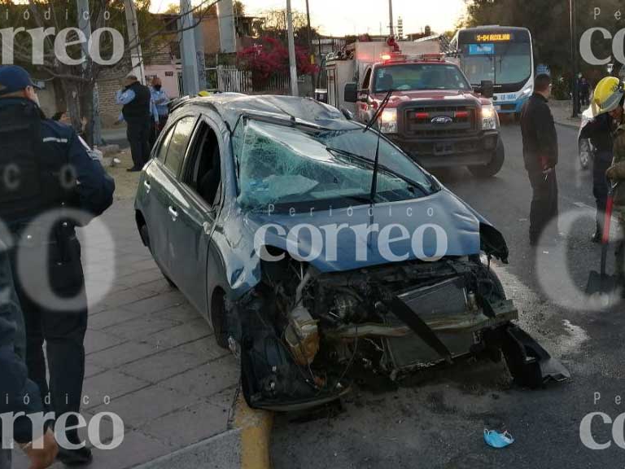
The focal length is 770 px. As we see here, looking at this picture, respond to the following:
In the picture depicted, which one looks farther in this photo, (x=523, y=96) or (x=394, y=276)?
(x=523, y=96)

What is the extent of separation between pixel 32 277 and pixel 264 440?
4.83 ft

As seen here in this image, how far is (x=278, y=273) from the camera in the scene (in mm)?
4536

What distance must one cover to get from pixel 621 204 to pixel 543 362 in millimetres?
1901

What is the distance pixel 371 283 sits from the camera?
14.1 feet

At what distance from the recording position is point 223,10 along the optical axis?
1840cm

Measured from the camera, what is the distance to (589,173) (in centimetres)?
1282

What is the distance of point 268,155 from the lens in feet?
17.4

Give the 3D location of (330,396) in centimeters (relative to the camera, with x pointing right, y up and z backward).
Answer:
(10, -90, -427)

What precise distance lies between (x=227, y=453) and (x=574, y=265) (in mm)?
4564

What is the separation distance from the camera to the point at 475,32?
25.2 meters

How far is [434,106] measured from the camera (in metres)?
12.1

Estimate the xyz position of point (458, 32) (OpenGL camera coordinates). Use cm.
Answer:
(490, 678, -2560)

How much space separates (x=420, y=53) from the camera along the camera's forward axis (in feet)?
62.7

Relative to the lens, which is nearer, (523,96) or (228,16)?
(228,16)

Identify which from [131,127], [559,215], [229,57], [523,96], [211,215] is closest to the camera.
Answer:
[211,215]

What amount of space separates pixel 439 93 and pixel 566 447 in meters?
9.62

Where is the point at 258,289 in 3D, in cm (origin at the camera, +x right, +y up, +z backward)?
(-32, -32, -452)

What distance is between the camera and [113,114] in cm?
3397

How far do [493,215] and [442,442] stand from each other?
6115 millimetres

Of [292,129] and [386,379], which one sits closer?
[386,379]

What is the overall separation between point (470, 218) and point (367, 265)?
99 cm

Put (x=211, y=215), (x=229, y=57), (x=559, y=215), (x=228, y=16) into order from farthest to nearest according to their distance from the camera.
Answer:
(x=229, y=57) → (x=228, y=16) → (x=559, y=215) → (x=211, y=215)
